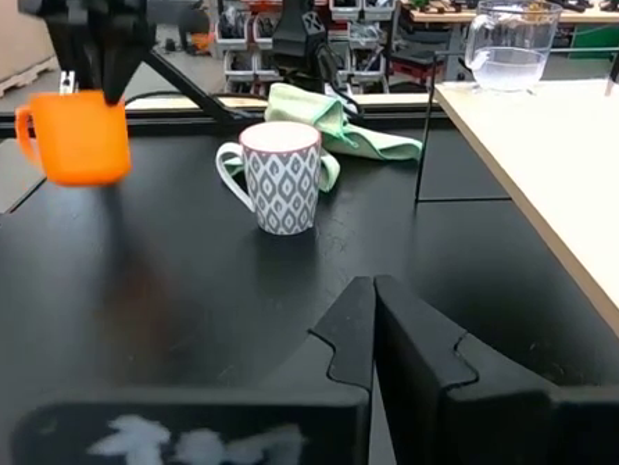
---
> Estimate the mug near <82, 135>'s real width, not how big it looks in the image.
~108 mm
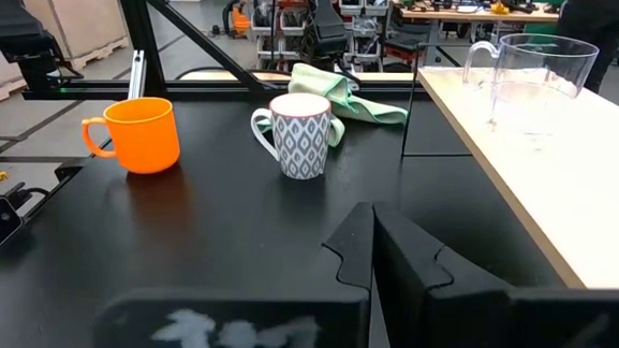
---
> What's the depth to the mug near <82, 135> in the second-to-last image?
~434 mm
